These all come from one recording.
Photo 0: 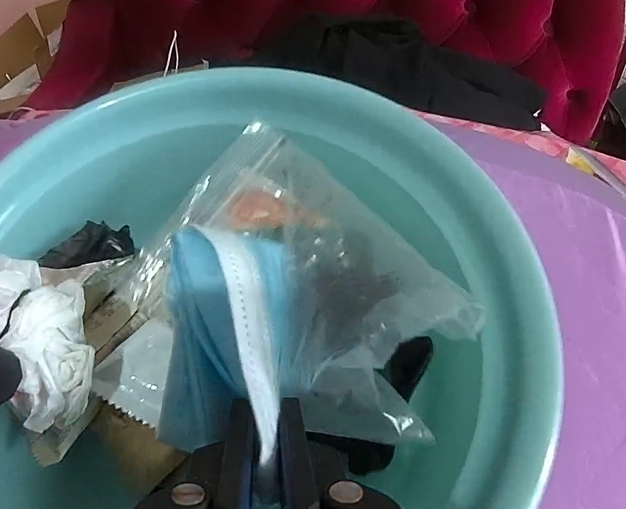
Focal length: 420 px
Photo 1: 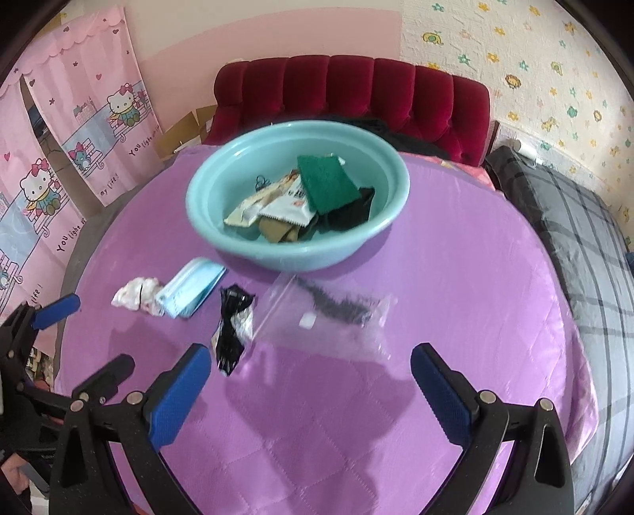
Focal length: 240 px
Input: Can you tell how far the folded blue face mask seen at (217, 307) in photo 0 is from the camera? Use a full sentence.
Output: Along the camera's viewing axis, the folded blue face mask seen at (217, 307) in photo 0 is 11.5 cm out.
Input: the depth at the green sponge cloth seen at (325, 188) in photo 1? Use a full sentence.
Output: Measured from the camera, the green sponge cloth seen at (325, 188) in photo 1 is 27.6 cm away.
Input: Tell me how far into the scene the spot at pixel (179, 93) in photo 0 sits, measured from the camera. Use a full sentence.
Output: The z-distance from the camera to the spot at pixel (179, 93) in photo 0 is 20.0 cm.
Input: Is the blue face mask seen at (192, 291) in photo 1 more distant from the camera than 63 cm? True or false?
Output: false
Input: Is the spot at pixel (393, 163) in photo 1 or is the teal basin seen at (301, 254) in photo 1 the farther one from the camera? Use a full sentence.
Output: Of the spot at pixel (393, 163) in photo 1 and the teal basin seen at (301, 254) in photo 1, the more distant from the viewpoint is the spot at pixel (393, 163) in photo 1.
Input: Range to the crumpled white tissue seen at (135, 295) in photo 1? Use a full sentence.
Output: Looking through the camera, the crumpled white tissue seen at (135, 295) in photo 1 is about 24.2 cm away.
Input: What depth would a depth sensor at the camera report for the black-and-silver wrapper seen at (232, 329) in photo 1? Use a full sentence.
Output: Seen from the camera, the black-and-silver wrapper seen at (232, 329) in photo 1 lies at a depth of 22.9 cm.
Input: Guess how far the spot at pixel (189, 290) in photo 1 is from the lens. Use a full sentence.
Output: The z-distance from the camera to the spot at pixel (189, 290) in photo 1 is 25.8 cm.
